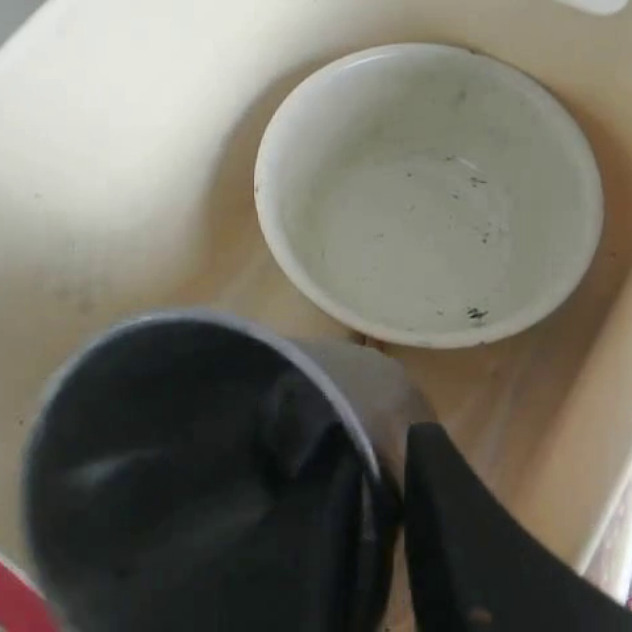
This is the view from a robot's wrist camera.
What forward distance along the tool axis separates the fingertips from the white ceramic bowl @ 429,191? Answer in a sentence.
Looking down the gripper's axis, the fingertips are behind the white ceramic bowl @ 429,191 by 18.7 cm.

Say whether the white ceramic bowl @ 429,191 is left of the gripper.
no

